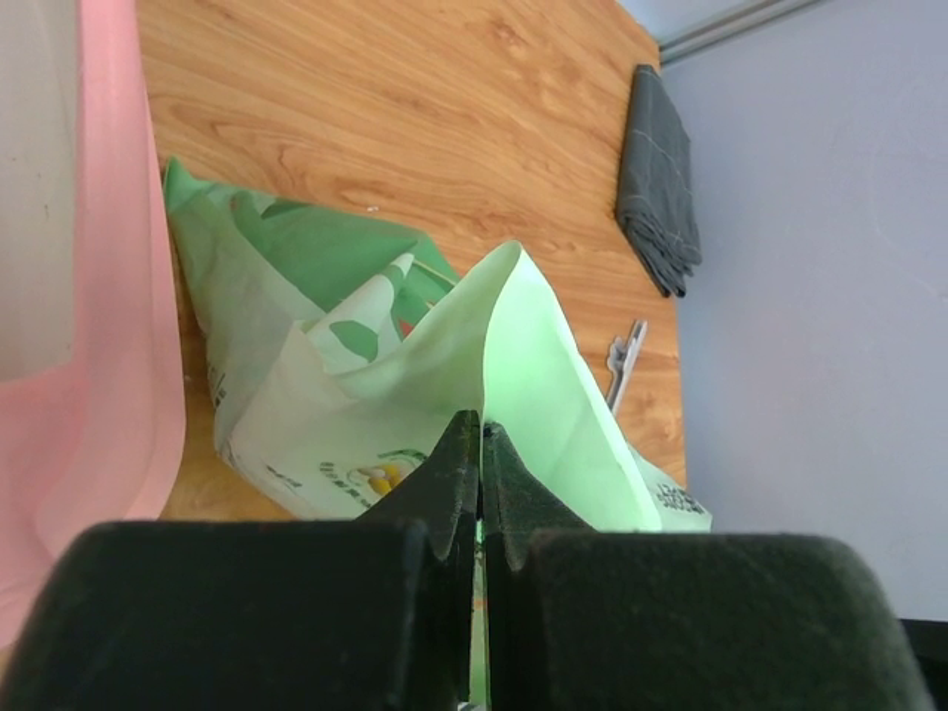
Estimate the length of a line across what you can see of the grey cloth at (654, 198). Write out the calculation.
True span ≈ 29.6 cm
Edge pixels: (641, 65), (664, 295)
Apparent span = √((664 − 641)² + (295 − 65)²) = 231 px
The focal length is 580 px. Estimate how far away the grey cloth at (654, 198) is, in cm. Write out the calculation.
Depth = focal length × true span ÷ apparent span = 580 × 29.6 ÷ 231 = 74.3 cm
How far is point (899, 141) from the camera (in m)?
0.681
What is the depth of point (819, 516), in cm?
72.2
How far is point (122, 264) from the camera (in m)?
0.176
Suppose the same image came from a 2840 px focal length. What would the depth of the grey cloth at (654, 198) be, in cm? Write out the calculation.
Depth = focal length × true span ÷ apparent span = 2840 × 29.6 ÷ 231 = 363.9 cm
